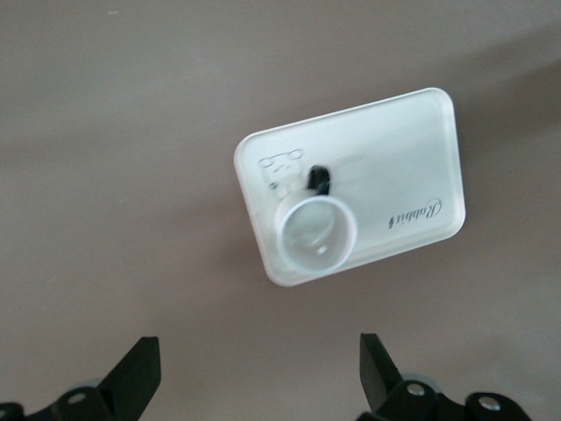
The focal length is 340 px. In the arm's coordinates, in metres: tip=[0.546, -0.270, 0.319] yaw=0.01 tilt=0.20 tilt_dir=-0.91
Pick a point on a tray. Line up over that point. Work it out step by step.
Tray: pixel (400, 163)
Where the gripper would land: (246, 204)
Offset right in the picture ≈ 0.218 m
Offset up in the picture ≈ 0.049 m
Picture right, in the arm's axes = (cos(yaw), sin(yaw)) = (cos(0.01), sin(0.01)) = (1.000, 0.010)
Picture up, in the arm's axes = (-sin(yaw), cos(yaw)) = (-0.010, 1.000)
Move = offset right * picture right + offset up * picture up = 0.218 * (1.000, 0.010) + 0.049 * (-0.010, 1.000) = (0.218, 0.051) m
Goal = tip + move = (0.546, -0.270) + (0.218, 0.051) = (0.764, -0.219) m
Length of the move = sqrt(0.218^2 + 0.051^2) = 0.224 m
Lined up before moving (within 0.02 m)? 0.224 >= 0.02, so no
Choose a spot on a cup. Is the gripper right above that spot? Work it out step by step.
Cup: pixel (317, 232)
Where the gripper would land: (246, 204)
Offset right in the picture ≈ 0.100 m
Offset up in the picture ≈ -0.046 m
Picture right, in the arm's axes = (cos(yaw), sin(yaw)) = (cos(0.01), sin(0.01)) = (1.000, 0.010)
Picture up, in the arm's axes = (-sin(yaw), cos(yaw)) = (-0.010, 1.000)
Move = offset right * picture right + offset up * picture up = 0.100 * (1.000, 0.010) + (-0.046) * (-0.010, 1.000) = (0.100, -0.045) m
Goal = tip + move = (0.546, -0.270) + (0.100, -0.045) = (0.646, -0.315) m
Length of the move = sqrt(0.100^2 + (-0.045)^2) = 0.110 m
Lined up (within 0.02 m)? 0.110 >= 0.02, so no
